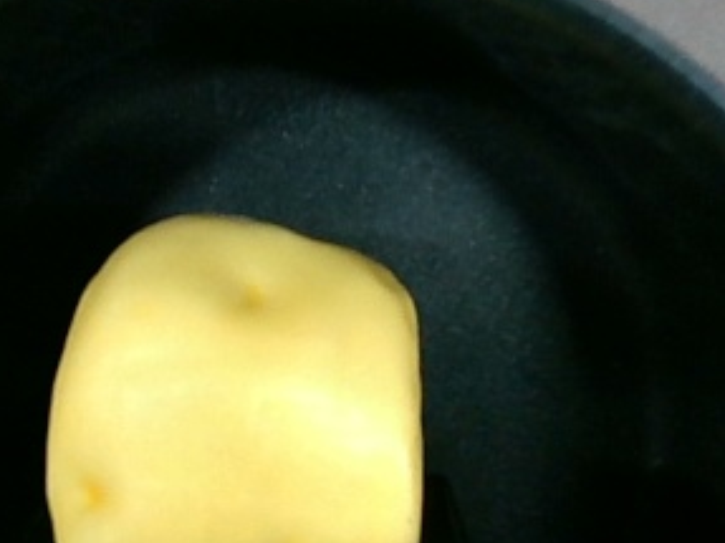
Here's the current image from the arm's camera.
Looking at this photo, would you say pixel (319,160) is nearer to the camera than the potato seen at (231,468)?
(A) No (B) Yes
A

